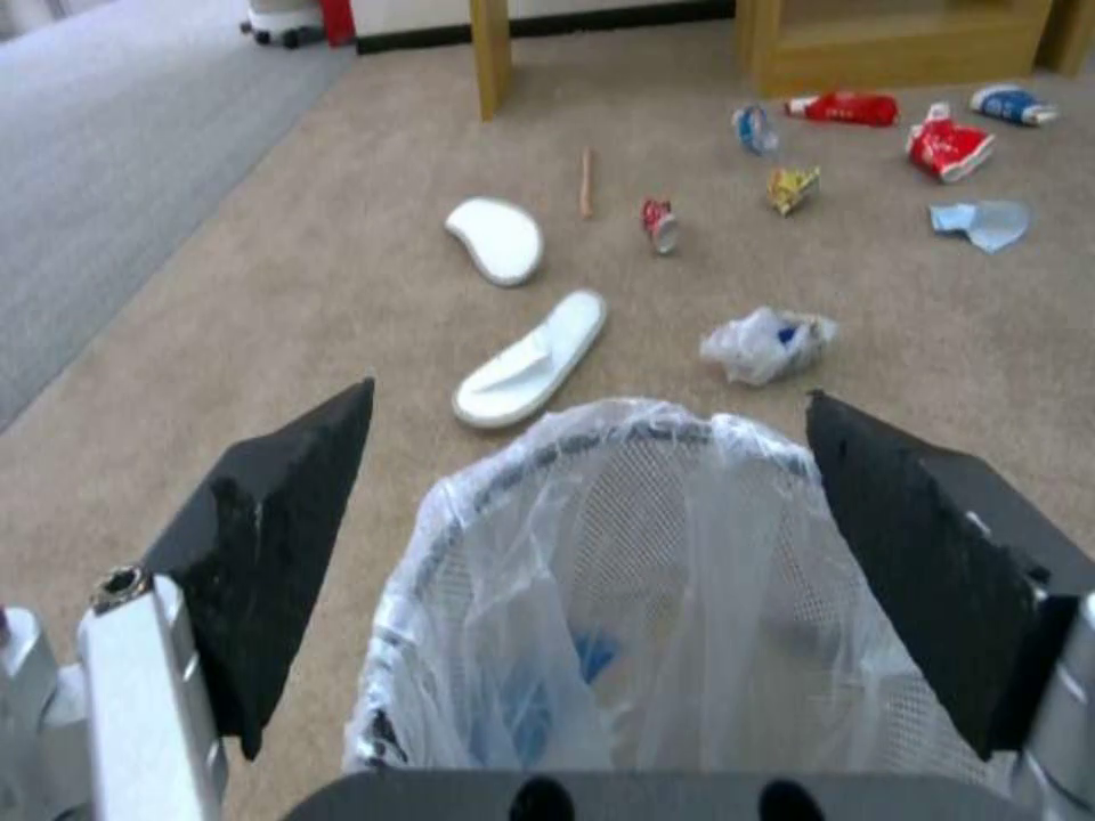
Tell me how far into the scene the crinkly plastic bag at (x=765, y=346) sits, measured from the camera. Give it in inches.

26.1 inches or so.

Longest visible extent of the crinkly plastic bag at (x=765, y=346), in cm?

It measures roughly 13.7 centimeters.

